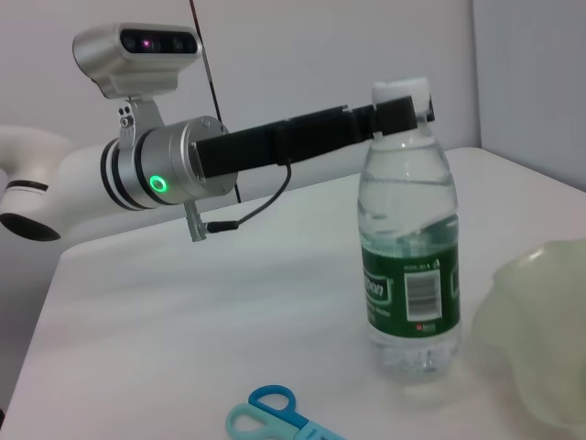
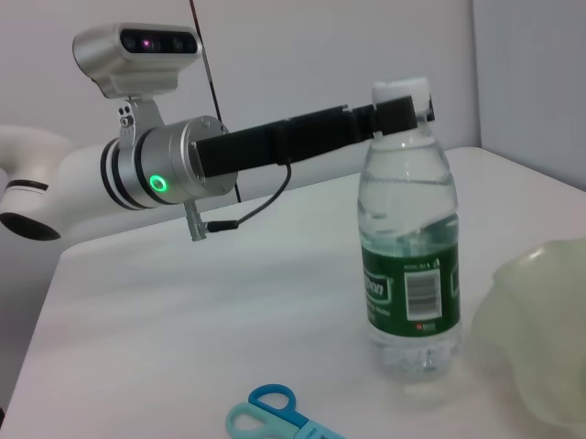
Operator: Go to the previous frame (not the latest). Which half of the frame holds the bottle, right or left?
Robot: right
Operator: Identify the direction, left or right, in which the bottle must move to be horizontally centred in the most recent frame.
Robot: left
